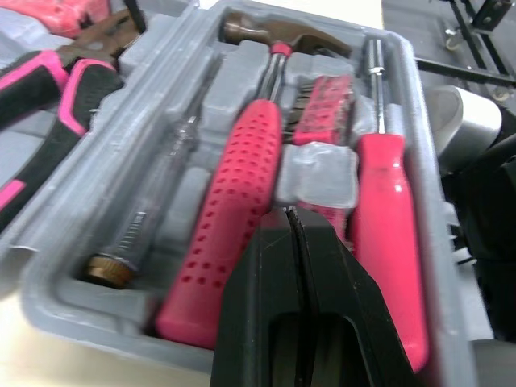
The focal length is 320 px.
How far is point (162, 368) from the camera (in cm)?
7.7
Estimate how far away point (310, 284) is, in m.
0.061
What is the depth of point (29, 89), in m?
0.126
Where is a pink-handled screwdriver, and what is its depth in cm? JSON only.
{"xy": [386, 218], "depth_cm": 11.1}
